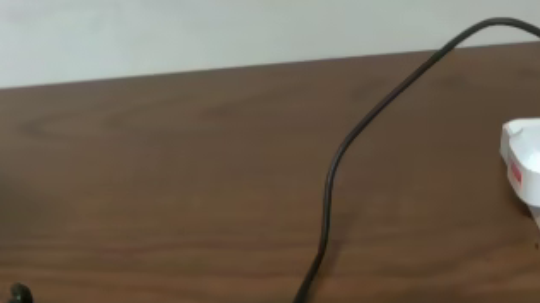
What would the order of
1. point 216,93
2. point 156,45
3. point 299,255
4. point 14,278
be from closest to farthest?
point 299,255 < point 14,278 < point 216,93 < point 156,45

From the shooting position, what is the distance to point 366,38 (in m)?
0.595

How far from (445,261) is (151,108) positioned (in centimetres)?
34.2

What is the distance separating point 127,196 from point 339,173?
0.165 meters

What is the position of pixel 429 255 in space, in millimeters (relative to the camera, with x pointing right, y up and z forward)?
(99, -64, 336)

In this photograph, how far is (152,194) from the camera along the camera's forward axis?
438 mm

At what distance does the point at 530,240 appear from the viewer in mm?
333

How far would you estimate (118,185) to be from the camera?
45.7 centimetres

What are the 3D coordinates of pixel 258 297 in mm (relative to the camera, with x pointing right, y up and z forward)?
(-6, -86, 332)

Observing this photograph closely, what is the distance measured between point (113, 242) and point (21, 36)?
1.108 feet

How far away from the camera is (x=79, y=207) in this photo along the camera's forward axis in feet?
1.437

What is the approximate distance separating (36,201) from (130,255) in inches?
4.84

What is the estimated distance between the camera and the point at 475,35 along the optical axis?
58.0cm

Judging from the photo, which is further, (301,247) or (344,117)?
(344,117)

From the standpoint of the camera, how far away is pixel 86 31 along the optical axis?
61.5 cm

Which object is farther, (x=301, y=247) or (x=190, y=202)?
(x=190, y=202)

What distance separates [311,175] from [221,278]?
117mm

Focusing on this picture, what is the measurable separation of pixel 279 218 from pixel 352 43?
28.0 cm

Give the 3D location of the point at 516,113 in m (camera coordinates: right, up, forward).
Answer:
(0.210, 0.032, 0.455)

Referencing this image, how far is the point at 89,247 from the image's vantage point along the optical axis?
39.5 centimetres

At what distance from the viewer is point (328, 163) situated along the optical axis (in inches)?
17.21

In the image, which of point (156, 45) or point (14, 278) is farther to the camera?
point (156, 45)

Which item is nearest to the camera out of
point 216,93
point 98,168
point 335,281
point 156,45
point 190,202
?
point 335,281
